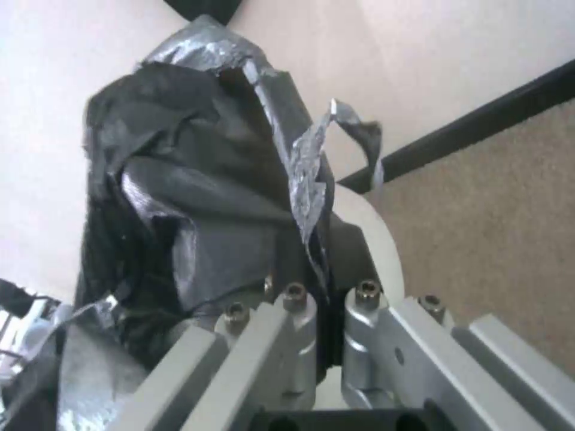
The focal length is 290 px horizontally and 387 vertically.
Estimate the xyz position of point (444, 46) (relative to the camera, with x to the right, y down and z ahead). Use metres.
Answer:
(0.239, -0.197, 0.445)

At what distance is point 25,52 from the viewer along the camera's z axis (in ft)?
1.745

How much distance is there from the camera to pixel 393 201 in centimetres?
67.1

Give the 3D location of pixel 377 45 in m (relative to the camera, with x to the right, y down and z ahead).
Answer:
(0.138, -0.203, 0.455)

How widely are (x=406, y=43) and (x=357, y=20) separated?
0.269 ft

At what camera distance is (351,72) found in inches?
19.31

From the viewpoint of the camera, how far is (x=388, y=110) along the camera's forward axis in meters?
0.532

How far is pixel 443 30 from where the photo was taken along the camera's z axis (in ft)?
1.408

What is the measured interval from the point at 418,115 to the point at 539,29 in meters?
0.181

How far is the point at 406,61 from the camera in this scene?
1.533ft

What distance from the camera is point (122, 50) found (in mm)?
509

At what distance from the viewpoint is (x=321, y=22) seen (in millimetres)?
440

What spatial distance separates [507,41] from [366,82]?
0.671ft

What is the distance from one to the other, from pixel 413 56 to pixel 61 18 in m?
0.582

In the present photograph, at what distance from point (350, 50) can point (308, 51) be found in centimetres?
6.6

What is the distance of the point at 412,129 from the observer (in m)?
0.556

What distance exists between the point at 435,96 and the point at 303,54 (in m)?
0.236

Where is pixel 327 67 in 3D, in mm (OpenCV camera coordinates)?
(63, -189, 490)
